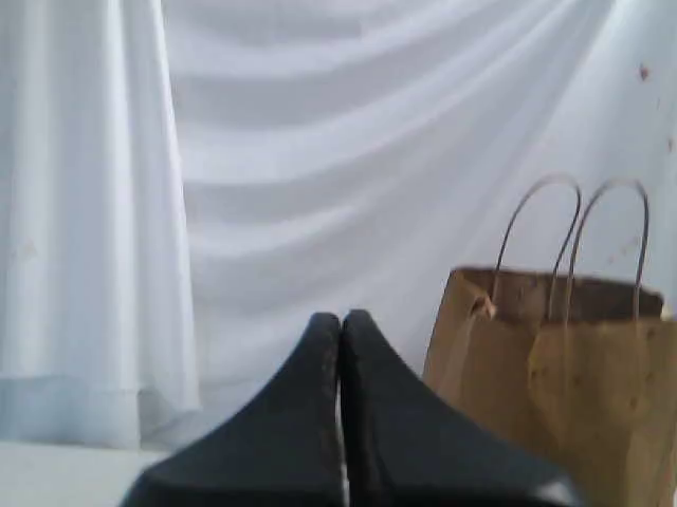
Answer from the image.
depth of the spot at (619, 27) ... 81.0 centimeters
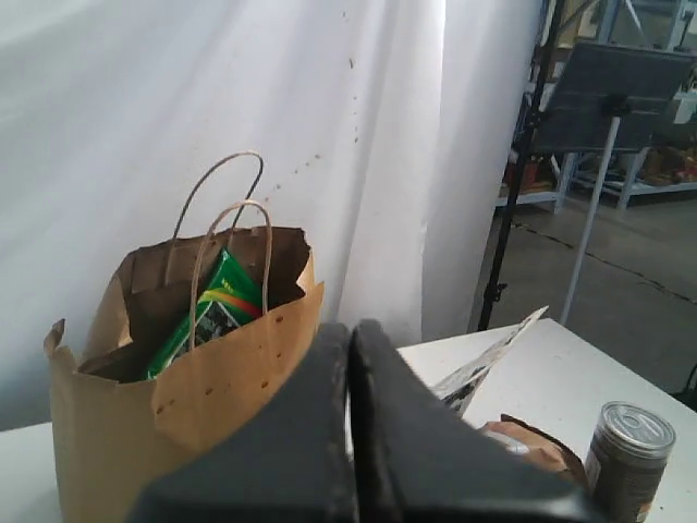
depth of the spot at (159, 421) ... 39.5 centimeters
